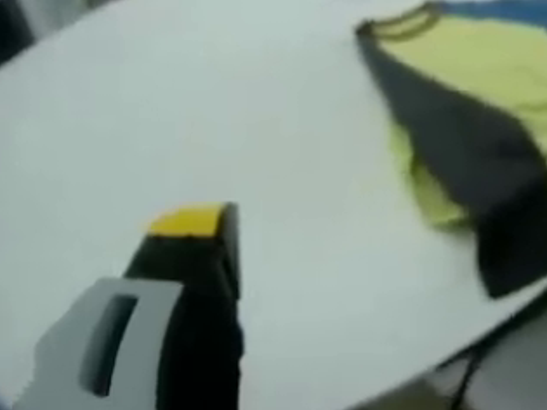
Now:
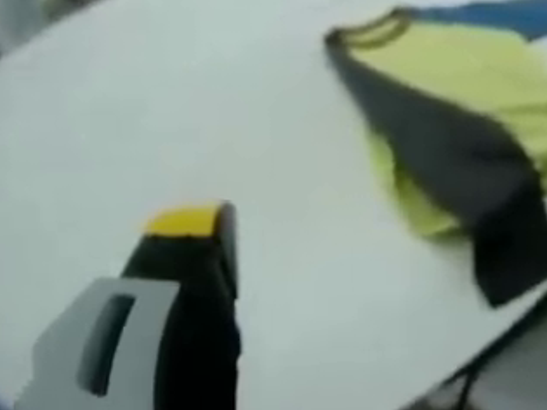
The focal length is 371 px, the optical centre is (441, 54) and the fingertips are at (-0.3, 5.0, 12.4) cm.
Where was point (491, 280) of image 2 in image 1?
[493, 273]
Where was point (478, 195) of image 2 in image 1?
[487, 190]
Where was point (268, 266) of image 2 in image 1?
[278, 252]
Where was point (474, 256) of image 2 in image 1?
[478, 249]
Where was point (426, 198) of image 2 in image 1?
[439, 187]
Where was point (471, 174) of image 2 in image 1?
[482, 169]
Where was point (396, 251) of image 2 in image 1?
[405, 241]
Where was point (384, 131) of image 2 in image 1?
[406, 122]
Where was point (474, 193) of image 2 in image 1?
[484, 188]
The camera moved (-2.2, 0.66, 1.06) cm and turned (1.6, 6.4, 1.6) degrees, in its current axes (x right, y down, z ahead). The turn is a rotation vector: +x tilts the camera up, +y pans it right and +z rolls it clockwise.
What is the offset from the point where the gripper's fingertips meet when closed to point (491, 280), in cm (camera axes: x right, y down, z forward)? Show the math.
Same point in image 1: (493, 273)
Lens distortion: significant, but it mostly cancels in the depth
With the camera's turn undone = (493, 273) rotated by (-1.6, -6.4, -1.6) degrees = (458, 284)
Disparity in x = 458 − 491 = -33 px
Pixels from centre = 458 − 441 = 17 px
Depth = (focal length × move right − pixels from centre × move ahead) / disparity = (371 × (-2.2) − 17 × 1.06) / (-33) = (-816.2 − 18.02) / (-33) = -834.22 / (-33) = 25.3 cm
Right of the camera ≈ 4.0 cm
Down from the camera ≈ 18.0 cm
From the fingertips = (right, down, depth) − fingertips = (4.0, 18.0, 25.3) − (-0.3, 5.0, 12.4) = (4.3, 13.0, 12.9) cm
If I closed now, would that point be between the fingertips? no
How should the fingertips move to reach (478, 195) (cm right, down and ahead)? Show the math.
Same point in image 1: (487, 190)
Lens distortion: small
With the camera's turn undone = (487, 190) rotated by (-1.6, -6.4, -1.6) degrees = (450, 200)
Disparity in x = 450 − 478 = -28 px
Pixels from centre = 450 − 441 = 9 px
Depth = (focal length × move right − pixels from centre × move ahead) / disparity = (371 × (-2.2) − 9 × 1.06) / (-28) = (-816.2 − 9.54) / (-28) = -825.74 / (-28) = 29.5 cm
Right of the camera ≈ 3.1 cm
Down from the camera ≈ 11.9 cm
From the fingertips = (right, down, depth) − fingertips = (3.1, 11.9, 29.5) − (-0.3, 5.0, 12.4) = (3.4, 6.9, 17.1) cm
If I closed now, would that point be between the fingertips? no
